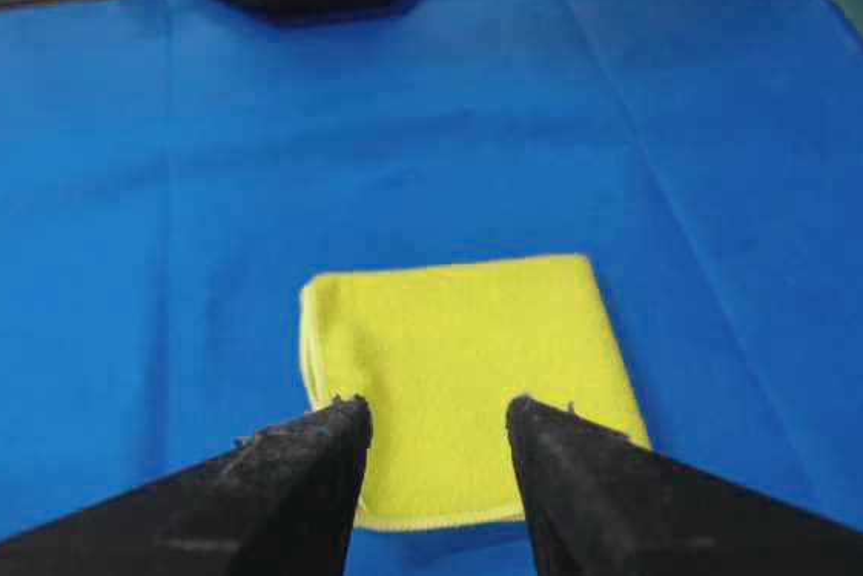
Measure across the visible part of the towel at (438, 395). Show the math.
Real size ≈ 14.5 cm
Edges: (314, 407), (629, 378)
Apparent size = √((629 − 314)² + (407 − 378)²) = 316 px
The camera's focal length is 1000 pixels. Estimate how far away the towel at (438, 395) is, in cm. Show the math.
Depth = focal length × real size ÷ apparent size = 1000 × 14.5 ÷ 316 = 45.9 cm
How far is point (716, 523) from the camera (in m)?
0.091
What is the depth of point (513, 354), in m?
0.467
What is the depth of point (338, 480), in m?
0.129
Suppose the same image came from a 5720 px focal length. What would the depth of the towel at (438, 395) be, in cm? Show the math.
Depth = focal length × real size ÷ apparent size = 5720 × 14.5 ÷ 316 = 262.5 cm
